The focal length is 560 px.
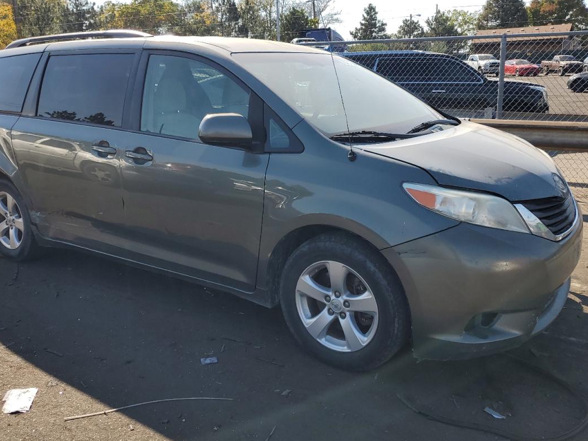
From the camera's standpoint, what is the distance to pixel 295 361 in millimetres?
3403

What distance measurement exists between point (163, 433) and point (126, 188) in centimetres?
178

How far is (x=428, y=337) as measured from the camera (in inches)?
116

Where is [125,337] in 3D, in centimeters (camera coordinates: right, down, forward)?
(-111, 77, 371)

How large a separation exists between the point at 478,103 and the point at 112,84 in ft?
25.1

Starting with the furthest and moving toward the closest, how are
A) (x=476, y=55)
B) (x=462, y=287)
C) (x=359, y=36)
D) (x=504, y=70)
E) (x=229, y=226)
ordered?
(x=359, y=36) > (x=476, y=55) > (x=504, y=70) > (x=229, y=226) > (x=462, y=287)

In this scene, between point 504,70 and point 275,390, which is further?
point 504,70

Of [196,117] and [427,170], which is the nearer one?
[427,170]

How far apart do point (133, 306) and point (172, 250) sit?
0.66m

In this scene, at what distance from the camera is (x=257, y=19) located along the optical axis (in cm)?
5676

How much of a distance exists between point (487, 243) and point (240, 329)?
1.77 metres

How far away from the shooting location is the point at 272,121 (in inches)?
133

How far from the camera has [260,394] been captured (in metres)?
3.07

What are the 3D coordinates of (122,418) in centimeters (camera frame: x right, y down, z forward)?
(-87, 101, 286)

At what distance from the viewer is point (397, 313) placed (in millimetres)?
2995

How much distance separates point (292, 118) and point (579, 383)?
2.18m

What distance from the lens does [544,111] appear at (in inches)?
417

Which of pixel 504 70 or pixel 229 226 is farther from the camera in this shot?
pixel 504 70

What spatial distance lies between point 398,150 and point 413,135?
0.47 metres

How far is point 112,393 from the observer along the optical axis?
3088 millimetres

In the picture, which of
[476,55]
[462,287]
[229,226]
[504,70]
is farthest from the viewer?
[476,55]

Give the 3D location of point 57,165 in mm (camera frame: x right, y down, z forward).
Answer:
(-1813, -419, 4290)

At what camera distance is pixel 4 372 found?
3287 mm
